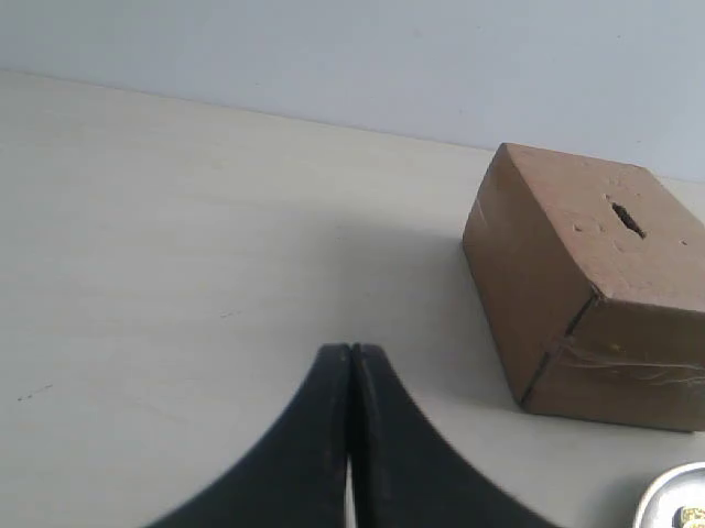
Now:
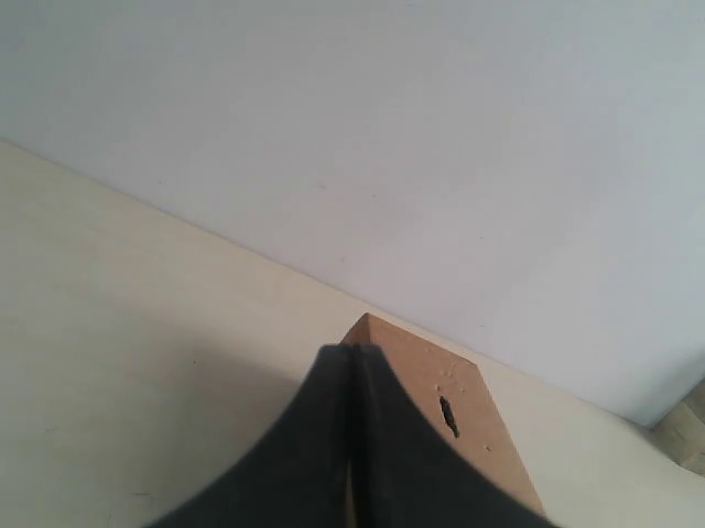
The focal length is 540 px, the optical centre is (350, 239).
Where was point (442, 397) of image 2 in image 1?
[614, 204]
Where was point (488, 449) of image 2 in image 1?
[685, 244]
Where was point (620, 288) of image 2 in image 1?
out of view
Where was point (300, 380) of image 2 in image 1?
[448, 235]
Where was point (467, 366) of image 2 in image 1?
[636, 171]
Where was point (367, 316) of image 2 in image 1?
[504, 145]
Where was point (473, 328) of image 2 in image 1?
[629, 146]
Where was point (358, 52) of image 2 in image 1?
out of view
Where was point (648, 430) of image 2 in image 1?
out of view
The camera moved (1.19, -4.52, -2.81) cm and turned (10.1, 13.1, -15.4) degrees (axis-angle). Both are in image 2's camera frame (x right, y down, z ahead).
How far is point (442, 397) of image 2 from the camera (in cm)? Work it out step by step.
Match in image 1: (614, 204)
Lens distortion: small
Corrected for the turn = (614, 204) rotated by (-10.1, -13.1, 15.4) degrees = (465, 349)
Disparity in y = 349 − 397 = -48 px
Pixels from centre = 349 − 239 = 110 px
Depth = (focal length × move down − pixels from centre × move ahead) / disparity = (540 × (-4.52) − 110 × (-2.81)) / (-48) = (-2440.8 − (-309.1)) / (-48) = -2131.7 / (-48) = 44.4 cm
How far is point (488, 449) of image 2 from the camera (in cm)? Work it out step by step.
Match in image 1: (685, 244)
Lens distortion: small
Corrected for the turn = (685, 244) rotated by (-10.1, -13.1, 15.4) degrees = (517, 401)
Disparity in y = 401 − 449 = -48 px
Pixels from centre = 401 − 239 = 162 px
Depth = (focal length × move down − pixels from centre × move ahead) / disparity = (540 × (-4.52) − 162 × (-2.81)) / (-48) = (-2440.8 − (-455.22)) / (-48) = -1985.58 / (-48) = 41.4 cm
